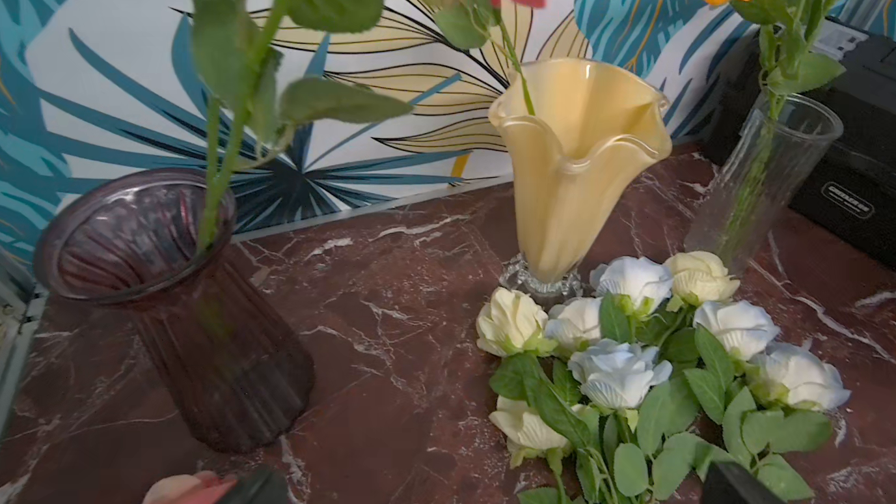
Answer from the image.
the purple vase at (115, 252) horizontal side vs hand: Left.
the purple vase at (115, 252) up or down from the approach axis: Down.
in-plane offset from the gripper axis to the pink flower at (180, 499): Left 21.8 centimeters, then down 20.3 centimeters.
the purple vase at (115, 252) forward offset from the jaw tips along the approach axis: 17.3 centimeters.
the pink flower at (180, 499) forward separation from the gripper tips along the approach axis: 13.0 centimeters.
